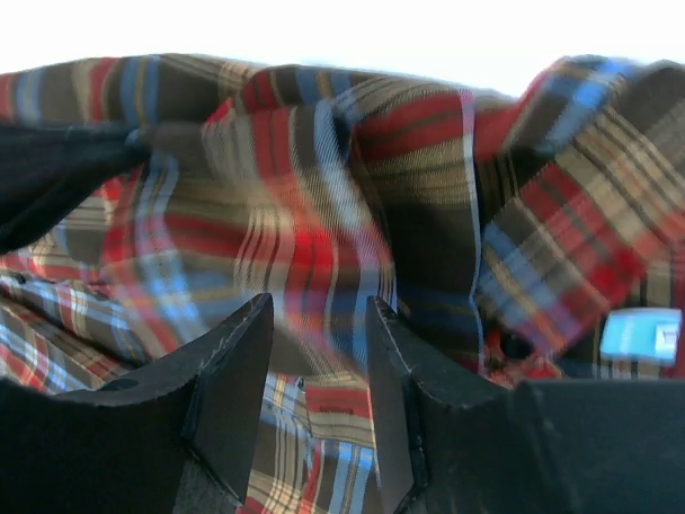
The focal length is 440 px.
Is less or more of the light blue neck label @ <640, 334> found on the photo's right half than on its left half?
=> more
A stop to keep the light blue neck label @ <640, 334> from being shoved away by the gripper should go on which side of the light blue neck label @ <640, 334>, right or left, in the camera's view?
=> right
